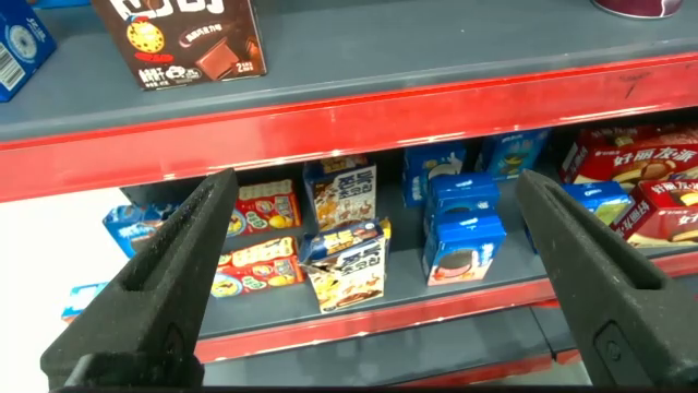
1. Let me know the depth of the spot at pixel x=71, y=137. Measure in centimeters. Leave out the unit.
21.7
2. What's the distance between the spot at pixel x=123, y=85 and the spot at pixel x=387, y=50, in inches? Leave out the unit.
7.4
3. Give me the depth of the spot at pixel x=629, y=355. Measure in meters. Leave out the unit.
0.075
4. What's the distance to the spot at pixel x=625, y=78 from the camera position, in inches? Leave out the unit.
9.9
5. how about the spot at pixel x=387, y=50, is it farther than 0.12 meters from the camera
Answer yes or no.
Yes
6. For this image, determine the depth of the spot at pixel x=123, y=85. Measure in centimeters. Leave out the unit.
24.4
